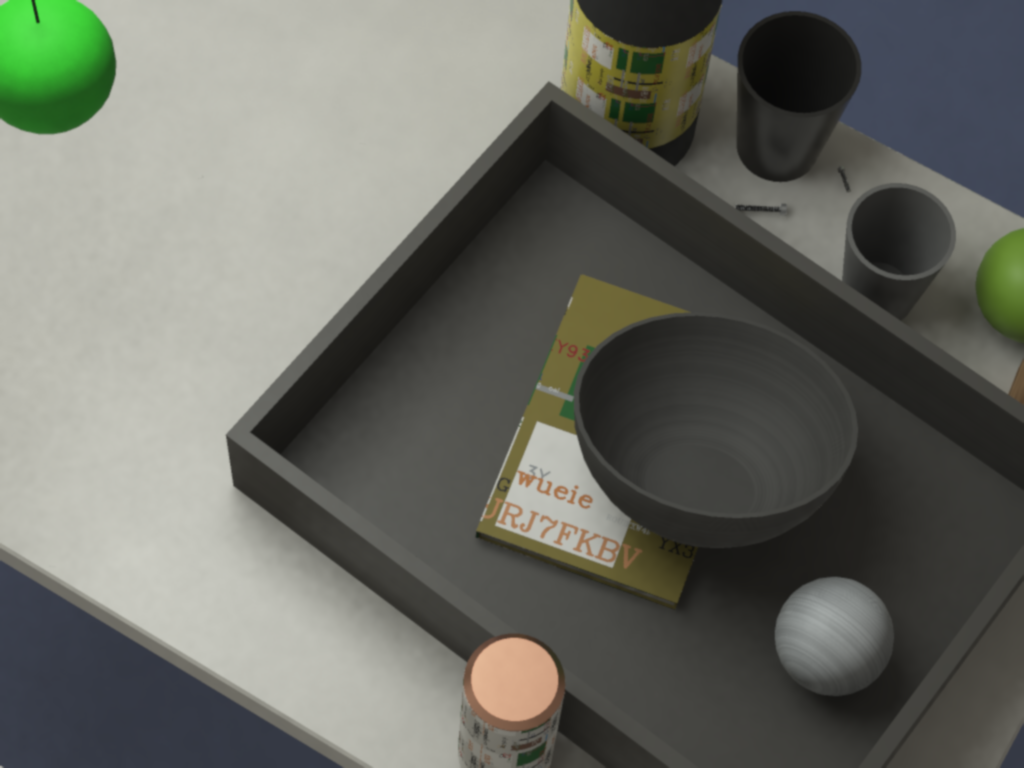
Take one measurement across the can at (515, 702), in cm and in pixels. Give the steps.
True size ≈ 5.1 cm
Endpoints: (462, 698), (561, 706)
Apparent size = √((561 - 462)² + (706 - 698)²) = 99 px
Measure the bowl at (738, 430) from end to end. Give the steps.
True size ≈ 16.2 cm
Endpoints: (575, 430), (857, 430)
Apparent size = 857 - 575 = 282 px
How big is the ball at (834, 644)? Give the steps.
True size ≈ 6.6 cm
Endpoints: (834, 577), (834, 695)
Apparent size = 695 - 577 = 118 px
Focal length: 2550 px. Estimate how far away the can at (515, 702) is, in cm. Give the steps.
Depth = focal length × true size / apparent size = 2550 × 5.1 / 99 = 131.4 cm
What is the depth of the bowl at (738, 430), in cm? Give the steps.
Depth = focal length × true size / apparent size = 2550 × 16.2 / 282 = 146.5 cm
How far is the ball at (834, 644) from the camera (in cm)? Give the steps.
Depth = focal length × true size / apparent size = 2550 × 6.6 / 118 = 142.6 cm
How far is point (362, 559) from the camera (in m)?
1.447
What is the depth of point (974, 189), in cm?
233.6
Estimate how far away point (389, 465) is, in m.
1.512
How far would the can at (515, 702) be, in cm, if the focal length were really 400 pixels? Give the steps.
Depth = focal length × true size / apparent size = 400 × 5.1 / 99 = 20.6 cm
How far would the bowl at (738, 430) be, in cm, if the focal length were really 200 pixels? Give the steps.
Depth = focal length × true size / apparent size = 200 × 16.2 / 282 = 11.5 cm
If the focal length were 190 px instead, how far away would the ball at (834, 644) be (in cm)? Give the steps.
Depth = focal length × true size / apparent size = 190 × 6.6 / 118 = 10.6 cm
